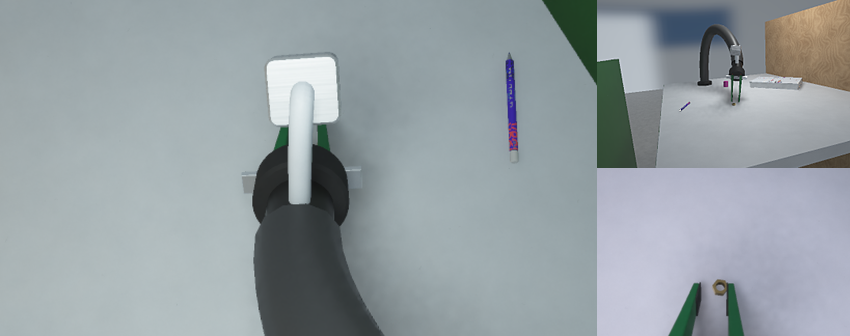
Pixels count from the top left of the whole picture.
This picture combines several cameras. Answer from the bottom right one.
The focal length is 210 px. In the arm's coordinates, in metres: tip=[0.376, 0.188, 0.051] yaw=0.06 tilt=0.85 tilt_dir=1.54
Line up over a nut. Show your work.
Nut: at (716, 290)
Going straight down, the gripper lands at: (713, 295)
Gap right in the picture ≈ 0.002 m
Gap up in the picture ≈ 0.003 m
Picture right, in the arm's axes = (cos(yaw), sin(yaw)) = (cos(0.06), sin(0.06)) = (0.998, 0.060)
Picture up, in the arm's axes = (-sin(yaw), cos(yaw)) = (-0.060, 0.998)
Move = gap right × picture right + gap up × picture up = 0.002 × (0.998, 0.060) + 0.003 × (-0.060, 0.998) = (0.002, 0.003) m
New position = tip + move = (0.376, 0.188) + (0.002, 0.003) = (0.378, 0.191) m
Length of the move = √(0.002² + 0.003²) = 0.004 m
Lined up before the move (within 0.02 m)? 0.004 < 0.02, so yes
